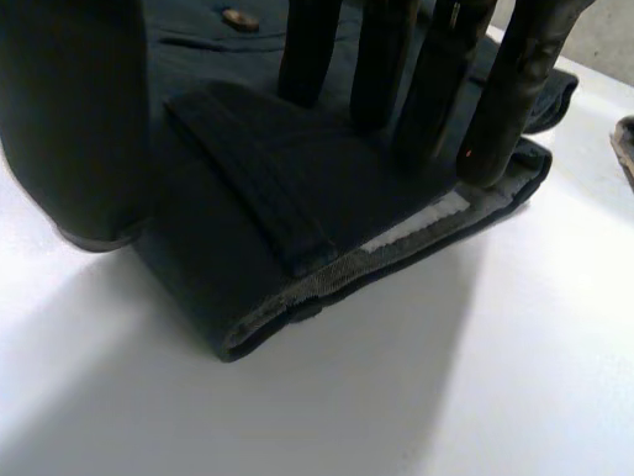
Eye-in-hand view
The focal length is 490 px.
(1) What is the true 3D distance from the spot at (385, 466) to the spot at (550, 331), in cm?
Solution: Estimated: 8.7 centimeters.
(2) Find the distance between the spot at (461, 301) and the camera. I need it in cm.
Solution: Approximately 16.1 centimeters.
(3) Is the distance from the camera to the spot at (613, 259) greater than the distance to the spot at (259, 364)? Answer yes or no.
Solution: Yes.
